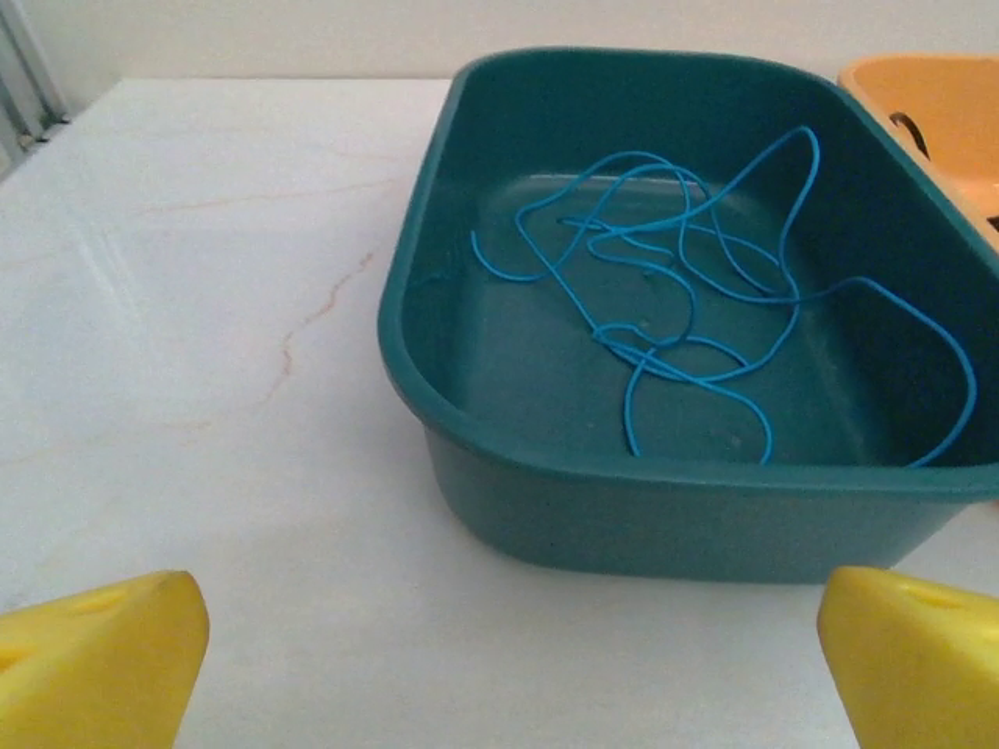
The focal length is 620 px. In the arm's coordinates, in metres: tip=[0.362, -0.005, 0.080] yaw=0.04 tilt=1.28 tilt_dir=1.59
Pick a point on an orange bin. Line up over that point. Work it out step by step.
Orange bin: at (934, 100)
Going straight down, the gripper lands at: (501, 744)
Gap right in the image ≈ 0.213 m
Gap up in the image ≈ 0.265 m
Image right, in the arm's axes = (cos(yaw), sin(yaw)) = (cos(0.04), sin(0.04)) = (0.999, 0.040)
Image up, in the arm's axes = (-sin(yaw), cos(yaw)) = (-0.040, 0.999)
Move = gap right × image right + gap up × image up = 0.213 × (0.999, 0.040) + 0.265 × (-0.040, 0.999) = (0.202, 0.273) m
Goal = tip + move = (0.362, -0.005) + (0.202, 0.273) = (0.564, 0.268) m
Distance to move = √(0.202² + 0.273²) = 0.340 m
Lined up before moving (within 0.02 m)? 0.340 ≥ 0.02, so no
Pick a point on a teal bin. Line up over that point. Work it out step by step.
Teal bin: at (511, 389)
Going straight down, the gripper lands at: (501, 744)
Gap right in the image ≈ 0.004 m
Gap up in the image ≈ 0.110 m
Image right, in the arm's axes = (cos(yaw), sin(yaw)) = (cos(0.04), sin(0.04)) = (0.999, 0.040)
Image up, in the arm's axes = (-sin(yaw), cos(yaw)) = (-0.040, 0.999)
Move = gap right × image right + gap up × image up = 0.004 × (0.999, 0.040) + 0.110 × (-0.040, 0.999) = (0.000, 0.110) m
Goal = tip + move = (0.362, -0.005) + (0.000, 0.110) = (0.362, 0.105) m
Distance to move = √(0.000² + 0.110²) = 0.110 m
Lined up before moving (within 0.02 m)? 0.110 ≥ 0.02, so no
